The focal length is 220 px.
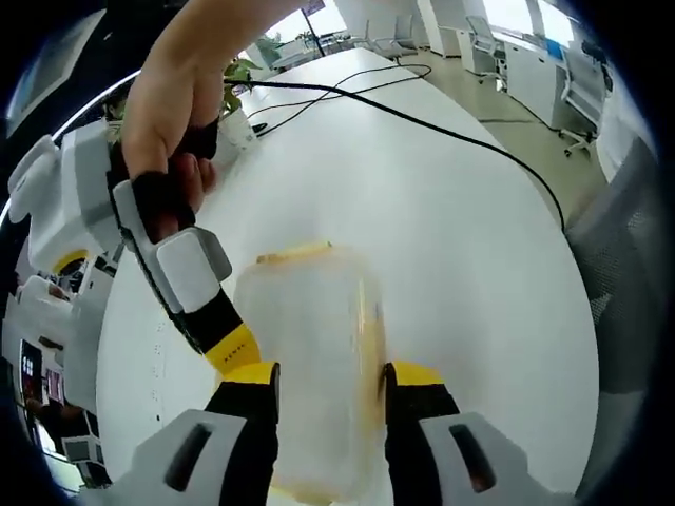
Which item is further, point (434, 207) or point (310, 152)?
point (310, 152)

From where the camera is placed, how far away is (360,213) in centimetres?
25.5

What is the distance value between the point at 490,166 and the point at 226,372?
34.5 cm

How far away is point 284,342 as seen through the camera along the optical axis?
0.211 metres

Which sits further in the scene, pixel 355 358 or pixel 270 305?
pixel 270 305

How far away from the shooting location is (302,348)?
0.662 feet

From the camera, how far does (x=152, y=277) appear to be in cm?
7.4

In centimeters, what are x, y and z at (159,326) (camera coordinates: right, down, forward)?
(-31.3, 11.7, 29.8)

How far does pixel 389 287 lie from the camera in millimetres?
201

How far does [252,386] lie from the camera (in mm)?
78

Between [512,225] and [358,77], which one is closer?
[512,225]

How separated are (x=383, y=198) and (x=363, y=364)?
183 millimetres

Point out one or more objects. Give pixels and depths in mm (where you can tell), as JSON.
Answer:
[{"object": "container", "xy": [308, 358], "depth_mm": 194}, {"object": "white table", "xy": [464, 264], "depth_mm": 184}, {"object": "yellow latch", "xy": [369, 337], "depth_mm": 186}, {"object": "black cable", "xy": [423, 123]}]

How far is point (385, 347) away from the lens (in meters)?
0.177

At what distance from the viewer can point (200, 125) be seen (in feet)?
0.318

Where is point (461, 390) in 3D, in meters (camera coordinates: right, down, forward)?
(0.102, 0.104, 0.135)

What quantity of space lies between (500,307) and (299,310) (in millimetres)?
195

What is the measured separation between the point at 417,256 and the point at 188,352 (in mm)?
319
